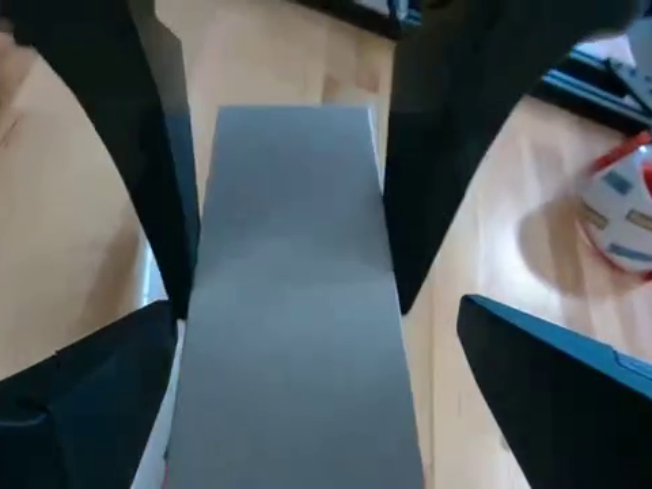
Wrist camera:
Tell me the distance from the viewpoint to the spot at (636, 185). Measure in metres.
roughly 0.340 m

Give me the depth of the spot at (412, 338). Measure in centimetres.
roughly 27.5 cm

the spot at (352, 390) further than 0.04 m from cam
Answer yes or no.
yes

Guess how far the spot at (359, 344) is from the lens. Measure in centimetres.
roughly 8.8 cm

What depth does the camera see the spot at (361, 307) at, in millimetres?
roughly 93 mm

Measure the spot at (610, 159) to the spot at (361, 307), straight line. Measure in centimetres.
roughly 41.0 cm

